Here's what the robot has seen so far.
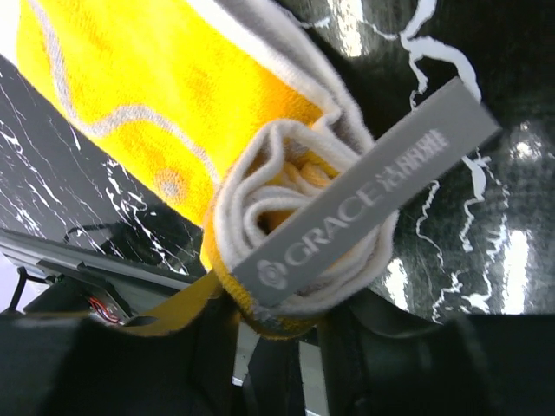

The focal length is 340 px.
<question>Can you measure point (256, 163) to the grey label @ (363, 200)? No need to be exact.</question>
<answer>39 mm</answer>
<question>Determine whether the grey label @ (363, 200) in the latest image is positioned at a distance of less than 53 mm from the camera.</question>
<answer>No</answer>
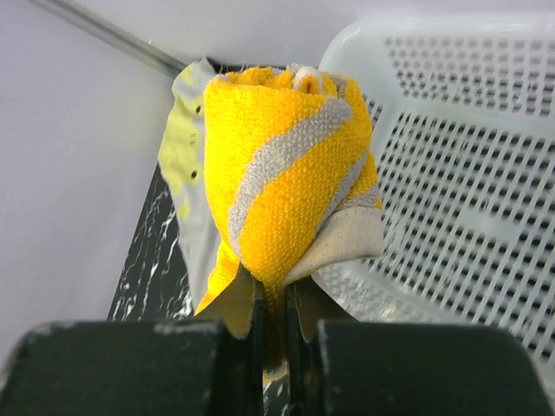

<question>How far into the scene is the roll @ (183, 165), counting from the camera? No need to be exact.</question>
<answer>623 mm</answer>
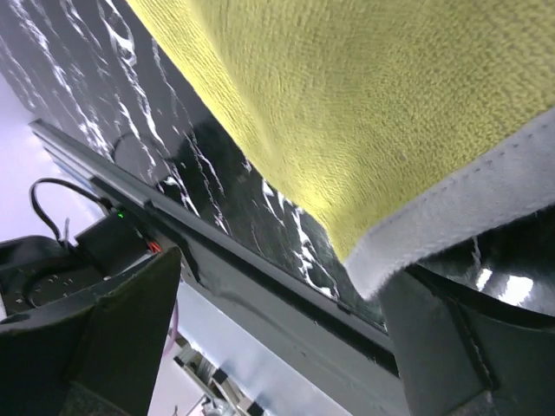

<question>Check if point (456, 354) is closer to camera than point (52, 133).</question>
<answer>Yes</answer>
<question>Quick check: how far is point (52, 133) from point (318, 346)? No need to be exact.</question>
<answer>452 mm</answer>
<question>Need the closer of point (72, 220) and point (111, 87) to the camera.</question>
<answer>Point (111, 87)</answer>
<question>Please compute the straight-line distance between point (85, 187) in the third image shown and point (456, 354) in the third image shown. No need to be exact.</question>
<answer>568 mm</answer>
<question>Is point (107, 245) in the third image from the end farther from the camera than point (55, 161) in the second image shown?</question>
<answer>No</answer>
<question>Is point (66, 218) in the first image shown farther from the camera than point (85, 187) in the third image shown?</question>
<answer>No</answer>
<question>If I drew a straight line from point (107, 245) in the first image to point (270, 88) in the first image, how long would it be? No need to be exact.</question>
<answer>277 mm</answer>
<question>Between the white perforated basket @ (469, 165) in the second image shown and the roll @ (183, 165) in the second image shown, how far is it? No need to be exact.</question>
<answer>469 mm</answer>
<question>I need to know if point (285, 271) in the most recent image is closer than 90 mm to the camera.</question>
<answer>No</answer>
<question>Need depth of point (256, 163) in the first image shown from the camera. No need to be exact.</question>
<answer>110 mm</answer>
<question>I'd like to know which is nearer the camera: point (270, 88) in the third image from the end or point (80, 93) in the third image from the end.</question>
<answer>Point (270, 88) in the third image from the end</answer>
